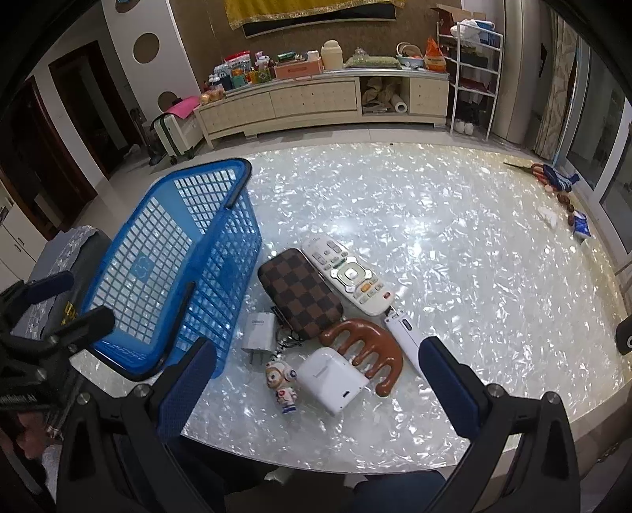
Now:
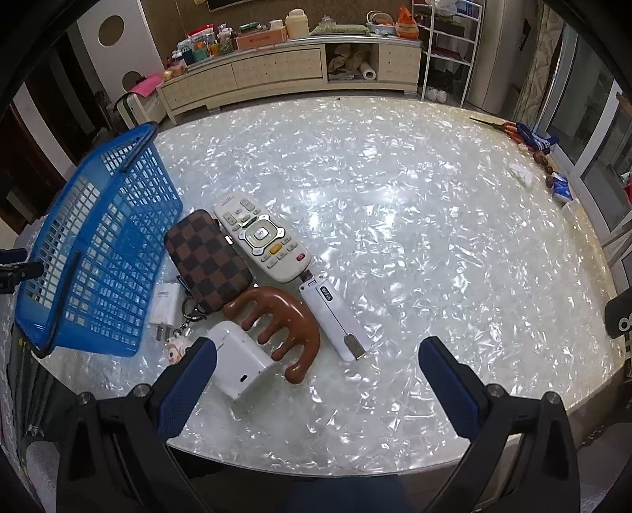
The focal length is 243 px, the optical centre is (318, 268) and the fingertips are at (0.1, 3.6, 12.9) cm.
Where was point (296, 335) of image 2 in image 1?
[384, 358]
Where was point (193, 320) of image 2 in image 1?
[287, 346]
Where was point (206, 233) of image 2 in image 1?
[302, 271]
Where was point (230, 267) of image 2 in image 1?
[326, 301]
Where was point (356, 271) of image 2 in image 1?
[426, 306]
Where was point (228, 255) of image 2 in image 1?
[323, 291]
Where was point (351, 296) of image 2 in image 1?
[423, 326]
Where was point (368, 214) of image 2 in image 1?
[431, 258]
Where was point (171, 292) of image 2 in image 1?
[267, 321]
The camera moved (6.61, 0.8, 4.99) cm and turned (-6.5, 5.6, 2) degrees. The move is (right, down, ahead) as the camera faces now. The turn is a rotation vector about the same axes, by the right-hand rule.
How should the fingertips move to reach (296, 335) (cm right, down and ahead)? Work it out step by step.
Match in image 1: (384, 358)
Lens distortion: too large to triangulate
Estimated depth ≈ 19.4 cm
Right of the camera ≈ -1.8 cm
Down from the camera ≈ 5.5 cm
Offset = (right, down, depth) − fingertips = (-1.8, 5.5, 19.4) − (0.1, 3.6, 12.9) = (-1.9, 1.9, 6.5) cm
Would the fingertips close on that exact spot? no
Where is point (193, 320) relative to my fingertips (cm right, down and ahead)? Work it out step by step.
Match in image 1: (287, 346)
Lens distortion: too large to triangulate
Estimated depth ≈ 21.5 cm
Right of the camera ≈ -12.4 cm
Down from the camera ≈ 5.2 cm
Offset = (right, down, depth) − fingertips = (-12.4, 5.2, 21.5) − (0.1, 3.6, 12.9) = (-12.5, 1.6, 8.6) cm
Would the fingertips close on that exact spot? no
